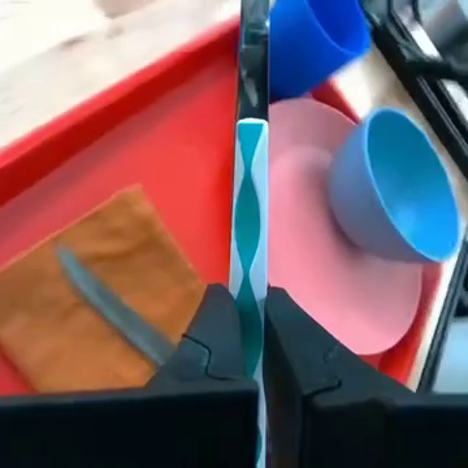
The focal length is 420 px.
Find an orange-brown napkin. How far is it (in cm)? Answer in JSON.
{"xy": [69, 351], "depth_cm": 24.2}
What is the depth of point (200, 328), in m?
0.081
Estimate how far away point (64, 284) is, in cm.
24.7
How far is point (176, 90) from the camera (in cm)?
35.2
